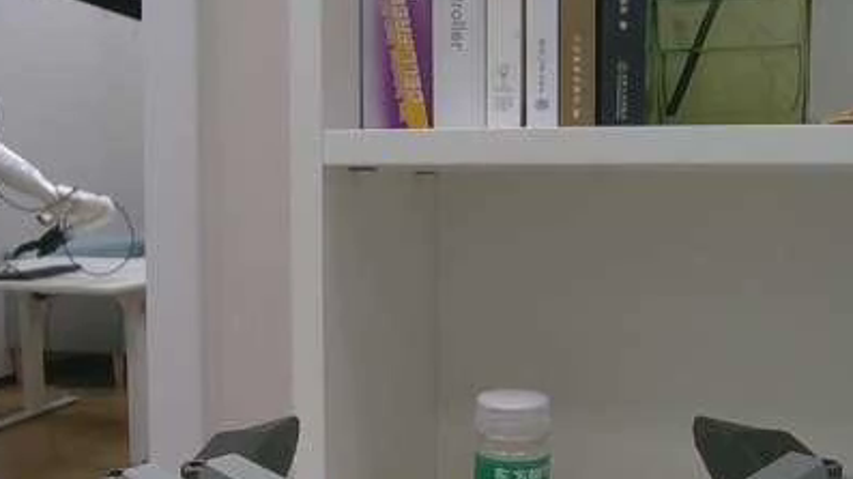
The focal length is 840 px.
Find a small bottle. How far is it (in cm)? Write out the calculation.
Pixel: (510, 450)
Endpoints: (478, 447), (551, 447)
Apparent span = 551 - 478 = 73 px
Real span ≈ 3.9 cm
Distance = focal length × real span / apparent span = 840 × 3.9 / 73 = 44.9 cm
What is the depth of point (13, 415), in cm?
360.6
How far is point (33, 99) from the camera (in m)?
4.450
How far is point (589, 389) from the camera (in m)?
0.641
